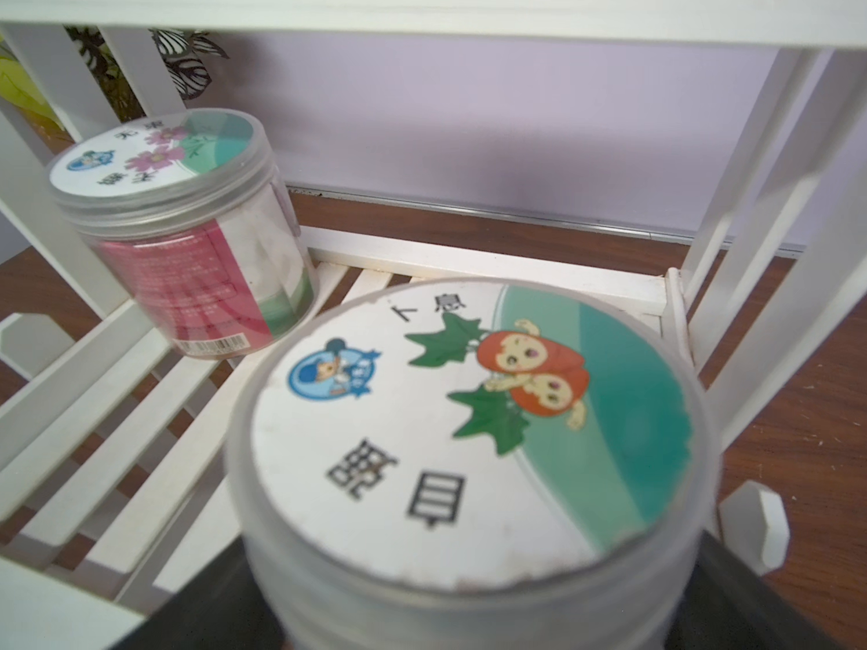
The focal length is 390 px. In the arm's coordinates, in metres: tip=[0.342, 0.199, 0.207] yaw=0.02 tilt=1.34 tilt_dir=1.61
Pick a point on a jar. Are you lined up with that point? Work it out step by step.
Jar: pixel (171, 194)
Spot straight below the gripper: (481, 530)
Gap right in the image ≈ -0.116 m
Gap up in the image ≈ 0.101 m
Image right, in the arm's axes = (cos(yaw), sin(yaw)) = (cos(0.02), sin(0.02)) = (1.000, 0.020)
Image up, in the arm's axes = (-sin(yaw), cos(yaw)) = (-0.020, 1.000)
Move = gap right · image right + gap up · image up = -0.116 · (1.000, 0.020) + 0.101 · (-0.020, 1.000) = (-0.118, 0.099) m
Target = tip + move = (0.342, 0.199) + (-0.118, 0.099) = (0.224, 0.298) m
Distance to move = √((-0.118)² + 0.099²) = 0.154 m
Lined up (within 0.02 m)? 0.154 ≥ 0.02, so no
